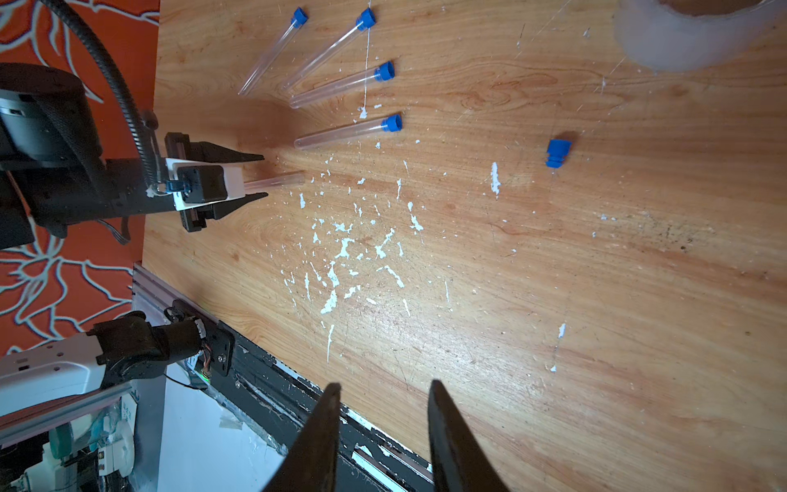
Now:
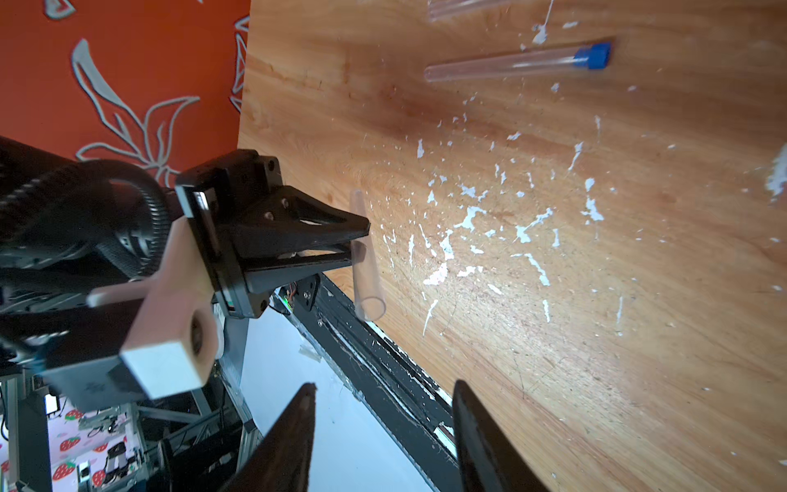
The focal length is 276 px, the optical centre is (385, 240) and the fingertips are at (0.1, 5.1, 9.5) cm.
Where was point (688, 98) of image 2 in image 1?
[444, 144]
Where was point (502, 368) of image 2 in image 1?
[388, 368]
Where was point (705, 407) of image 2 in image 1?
[507, 346]
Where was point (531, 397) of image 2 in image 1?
[412, 386]
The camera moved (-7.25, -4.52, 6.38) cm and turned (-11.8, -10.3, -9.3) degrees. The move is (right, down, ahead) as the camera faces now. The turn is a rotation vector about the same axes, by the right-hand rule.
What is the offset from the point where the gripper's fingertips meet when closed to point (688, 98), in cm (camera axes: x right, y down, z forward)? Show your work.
Same point in image 1: (444, 144)
Lens distortion: small
Without the rotation = (444, 144) rotated by (11.8, 10.3, 9.3) degrees = (531, 83)
Shift in x = 531 - 688 = -157 px
Pixels from centre = 531 - 385 = 146 px
Depth = (focal length × move right - pixels from centre × move ahead) / shift = (276 × (-7.25) - 146 × 6.38) / (-157) = (-2001 - 931.48) / (-157) = -2932.48 / (-157) = 18.7 cm
Right of the camera ≈ 20.6 cm
Down from the camera ≈ -8.9 cm
From the fingertips = (right, down, depth) - fingertips = (20.6, -8.9, 18.7) - (0.1, 5.1, 9.5) = (20.5, -14.0, 9.2) cm
Between the fingers? no
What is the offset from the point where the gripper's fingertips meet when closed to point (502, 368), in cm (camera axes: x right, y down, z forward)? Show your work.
Same point in image 1: (388, 368)
Lens distortion: small
Without the rotation = (388, 368) rotated by (11.8, 10.3, 9.3) degrees = (421, 308)
Shift in x = 421 - 502 = -81 px
Pixels from centre = 421 - 385 = 36 px
Depth = (focal length × move right - pixels from centre × move ahead) / shift = (276 × (-7.25) - 36 × 6.38) / (-81) = (-2001 - 229.68) / (-81) = -2230.68 / (-81) = 27.5 cm
Right of the camera ≈ 11.7 cm
Down from the camera ≈ 12.0 cm
From the fingertips = (right, down, depth) - fingertips = (11.7, 12.0, 27.5) - (0.1, 5.1, 9.5) = (11.6, 6.9, 18.0) cm
Between the fingers? no
